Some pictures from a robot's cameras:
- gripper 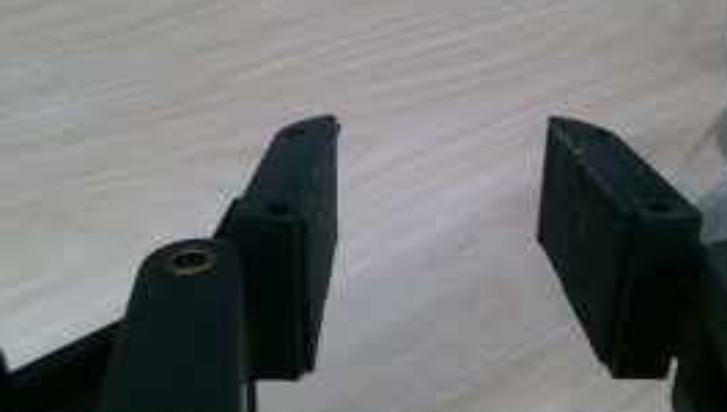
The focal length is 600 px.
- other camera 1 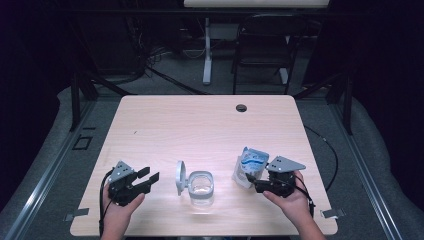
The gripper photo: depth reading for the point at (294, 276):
8.4 cm
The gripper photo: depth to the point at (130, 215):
21.8 cm
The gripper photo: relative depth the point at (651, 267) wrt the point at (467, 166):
-16.8 cm
